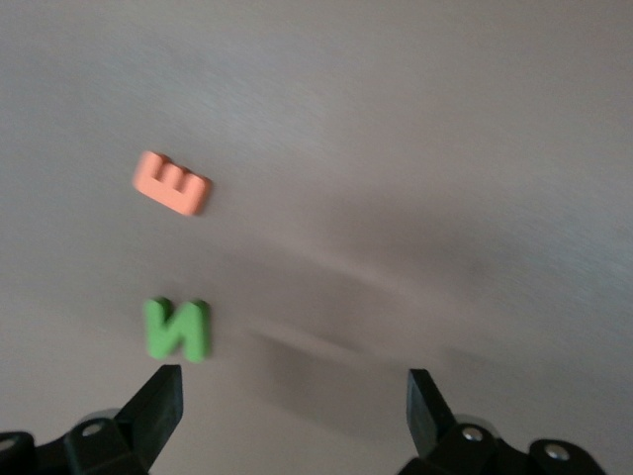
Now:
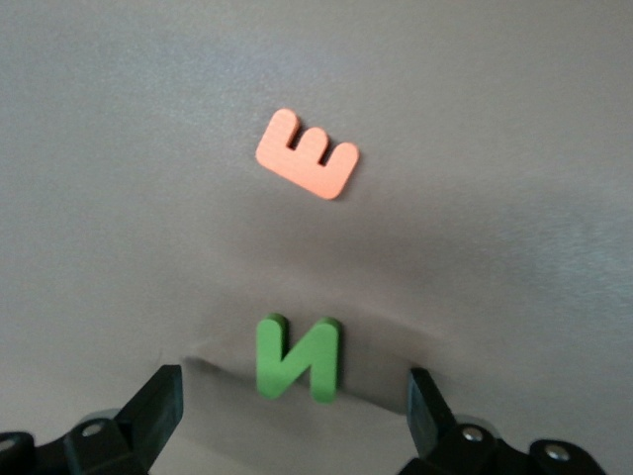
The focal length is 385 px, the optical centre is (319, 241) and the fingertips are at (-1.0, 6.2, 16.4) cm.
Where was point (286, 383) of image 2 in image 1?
[170, 347]
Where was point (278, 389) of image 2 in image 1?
[164, 352]
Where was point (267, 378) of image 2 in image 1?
[155, 344]
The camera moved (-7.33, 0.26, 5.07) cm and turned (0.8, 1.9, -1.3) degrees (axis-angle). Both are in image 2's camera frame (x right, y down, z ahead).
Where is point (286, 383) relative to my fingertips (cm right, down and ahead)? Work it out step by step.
Match in image 1: (170, 347)
Lens distortion: small
Corrected for the turn = (170, 347) rotated by (-0.8, -1.9, 1.3) degrees = (152, 351)
Disparity in x = 152 - 286 = -134 px
Pixels from centre = 152 - 319 = -167 px
Depth = (focal length · move right - pixels from centre · move ahead) / disparity = (385 · (-7.33) - (-167) · 5.07) / (-134) = (-2822.05 - (-846.69)) / (-134) = -1975.36 / (-134) = 14.7 cm
Right of the camera = (x - centre x) · depth / focal length = (286 - 319) · 14.7 / 385 = -1.3 cm
Down from the camera = (y - centre y) · depth / focal length = (383 - 241) · 14.7 / 385 = 5.4 cm
Offset = (right, down, depth) - fingertips = (-1.3, 5.4, 14.7) - (-1.0, 6.2, 16.4) = (-0.3, -0.8, -1.7) cm
Is that point where the fingertips would close? yes
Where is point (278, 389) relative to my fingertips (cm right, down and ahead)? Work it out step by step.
Match in image 1: (164, 352)
Lens distortion: small
Corrected for the turn = (164, 352) rotated by (-0.8, -1.9, 1.3) degrees = (146, 356)
Disparity in x = 146 - 278 = -132 px
Pixels from centre = 146 - 319 = -173 px
Depth = (focal length · move right - pixels from centre · move ahead) / disparity = (385 · (-7.33) - (-173) · 5.07) / (-132) = (-2822.05 - (-877.11)) / (-132) = -1944.94 / (-132) = 14.7 cm
Right of the camera = (x - centre x) · depth / focal length = (278 - 319) · 14.7 / 385 = -1.6 cm
Down from the camera = (y - centre y) · depth / focal length = (389 - 241) · 14.7 / 385 = 5.7 cm
Offset = (right, down, depth) - fingertips = (-1.6, 5.7, 14.7) - (-1.0, 6.2, 16.4) = (-0.6, -0.5, -1.7) cm
Is that point where the fingertips would close? yes
